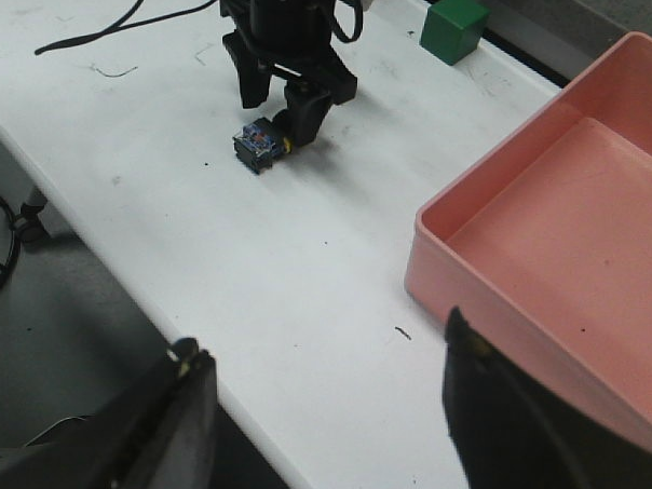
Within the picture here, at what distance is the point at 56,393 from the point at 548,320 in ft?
3.436

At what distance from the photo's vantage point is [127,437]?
0.075 meters

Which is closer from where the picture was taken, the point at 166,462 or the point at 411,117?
the point at 166,462

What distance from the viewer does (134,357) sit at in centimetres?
118.0

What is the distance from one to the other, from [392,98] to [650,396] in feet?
1.158

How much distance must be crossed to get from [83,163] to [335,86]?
246 millimetres

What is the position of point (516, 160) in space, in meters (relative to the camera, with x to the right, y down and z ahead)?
(0.165, -0.073, 0.463)

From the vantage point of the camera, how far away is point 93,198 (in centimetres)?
46.7

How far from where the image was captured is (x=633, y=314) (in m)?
0.450

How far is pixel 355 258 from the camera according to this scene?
461 millimetres

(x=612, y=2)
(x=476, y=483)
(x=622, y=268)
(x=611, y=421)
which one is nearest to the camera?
(x=476, y=483)

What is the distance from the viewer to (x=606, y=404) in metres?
0.333

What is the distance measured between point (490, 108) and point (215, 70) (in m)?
0.294

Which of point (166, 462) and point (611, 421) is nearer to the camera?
point (166, 462)

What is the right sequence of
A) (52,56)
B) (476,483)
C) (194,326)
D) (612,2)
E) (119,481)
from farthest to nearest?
(52,56) > (612,2) > (194,326) > (476,483) > (119,481)

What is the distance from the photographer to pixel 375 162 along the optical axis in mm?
516

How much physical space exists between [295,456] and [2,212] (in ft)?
4.128

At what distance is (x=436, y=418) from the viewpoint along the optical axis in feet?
1.310

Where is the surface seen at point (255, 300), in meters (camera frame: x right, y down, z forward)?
(-0.058, 0.046, 0.433)

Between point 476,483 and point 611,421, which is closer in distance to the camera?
point 476,483

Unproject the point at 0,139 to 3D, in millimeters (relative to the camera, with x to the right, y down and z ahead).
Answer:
(-308, -99, 499)

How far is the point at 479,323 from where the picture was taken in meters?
0.384

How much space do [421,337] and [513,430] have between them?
35.7cm
